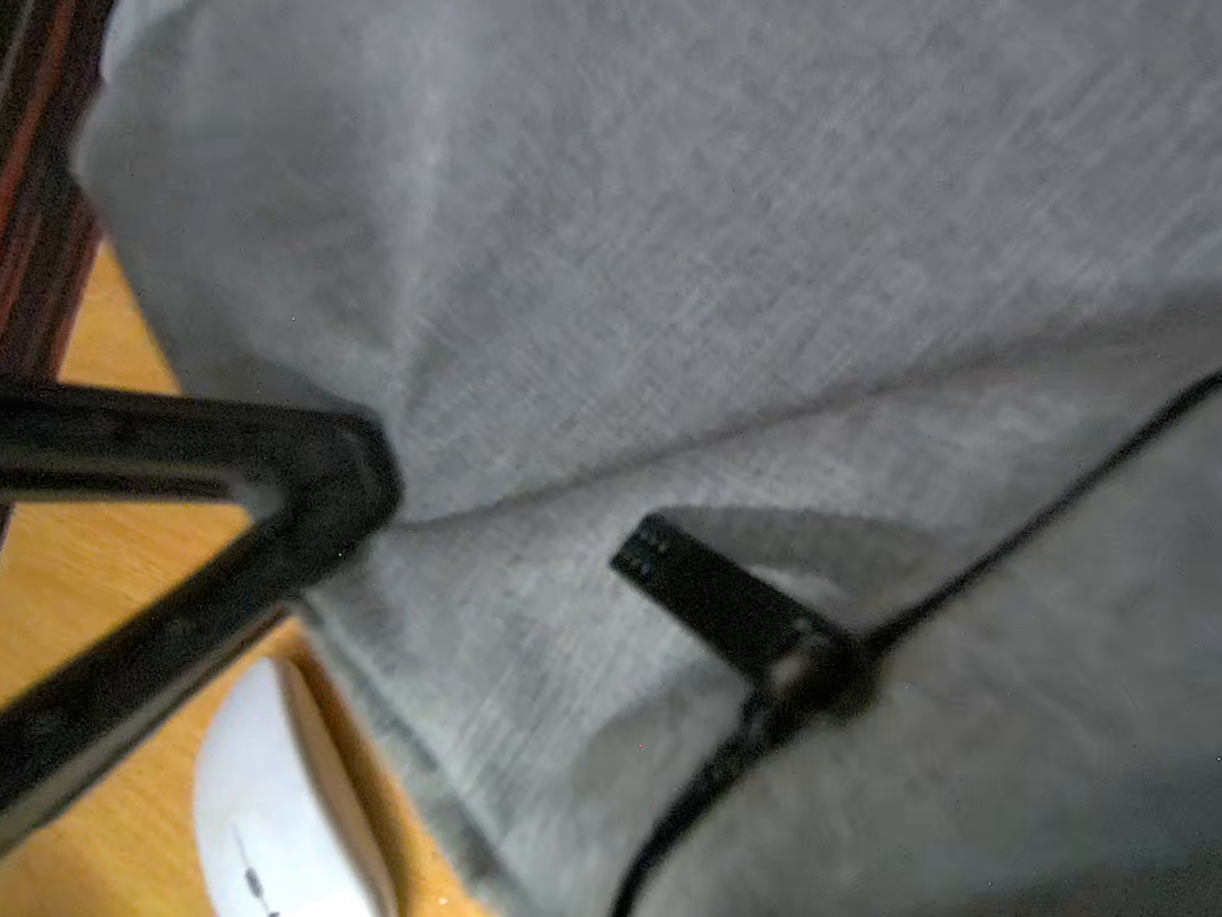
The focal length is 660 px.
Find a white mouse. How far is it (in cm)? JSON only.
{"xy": [295, 873], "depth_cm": 19.7}
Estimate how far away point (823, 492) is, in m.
0.08
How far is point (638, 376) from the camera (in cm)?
9.5
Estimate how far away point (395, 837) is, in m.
0.21
